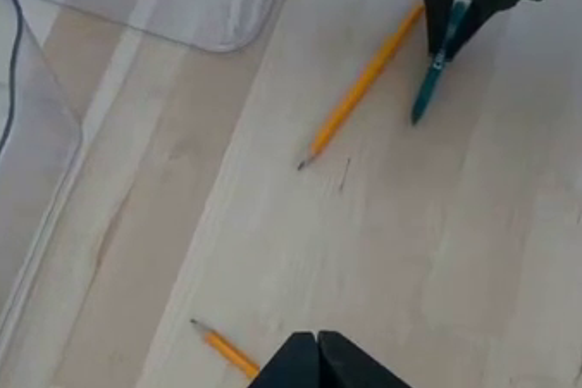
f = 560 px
the orange pencil located at [388, 50] lateral offset from jaws = Right by 7 centimetres
end effector to the orange pencil located at [388, 50] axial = 29 centimetres
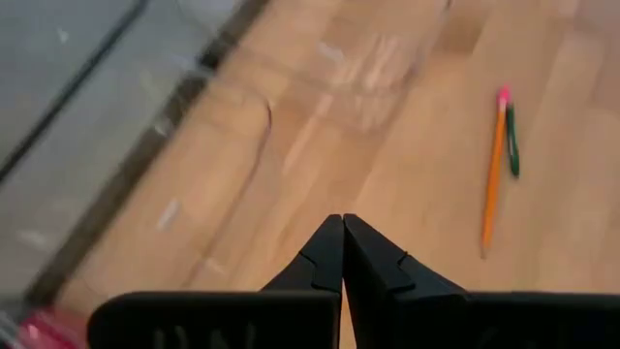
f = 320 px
the orange pencil lateral offset from jaws = Right by 22 centimetres
end effector to the orange pencil axial = 28 centimetres
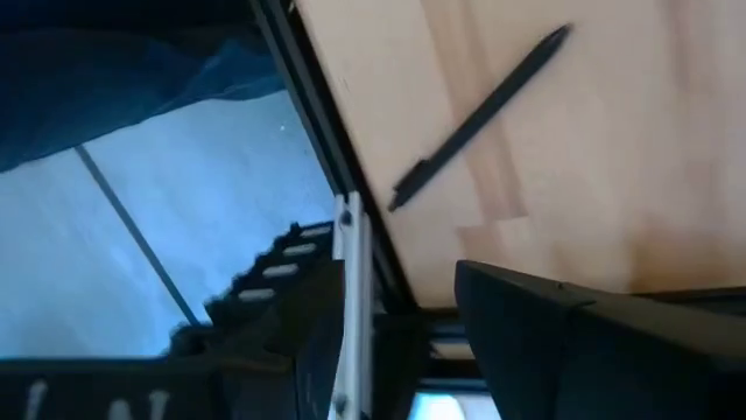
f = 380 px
end effector to the black pen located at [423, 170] axial = 15 centimetres
